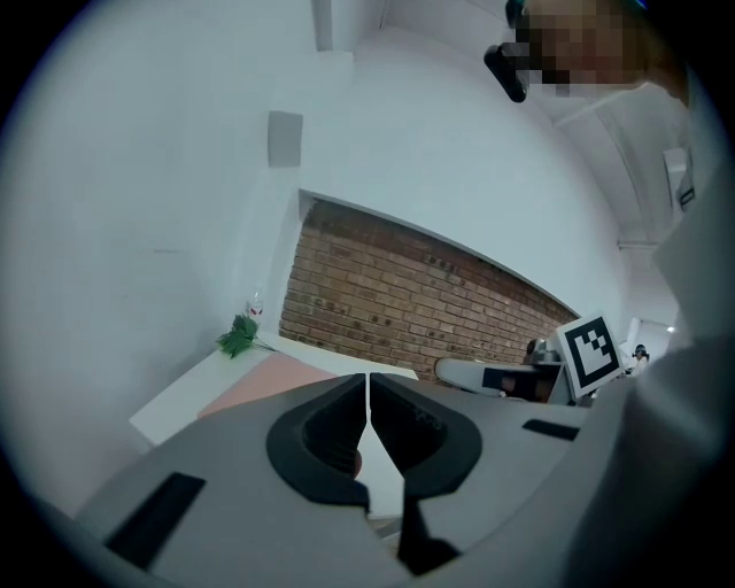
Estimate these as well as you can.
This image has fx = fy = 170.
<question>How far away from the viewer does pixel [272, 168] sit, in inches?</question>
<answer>23.5 in, roughly.</answer>
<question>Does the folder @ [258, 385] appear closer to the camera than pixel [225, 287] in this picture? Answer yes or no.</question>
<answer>Yes.</answer>
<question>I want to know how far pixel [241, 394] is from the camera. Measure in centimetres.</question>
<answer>That's 30.6 cm.</answer>
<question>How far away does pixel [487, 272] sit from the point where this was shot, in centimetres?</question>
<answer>It's 99.4 cm away.</answer>
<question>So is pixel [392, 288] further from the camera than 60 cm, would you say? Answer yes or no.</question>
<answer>Yes.</answer>
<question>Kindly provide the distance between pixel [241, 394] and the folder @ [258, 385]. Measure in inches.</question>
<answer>Just about 2.1 in.</answer>
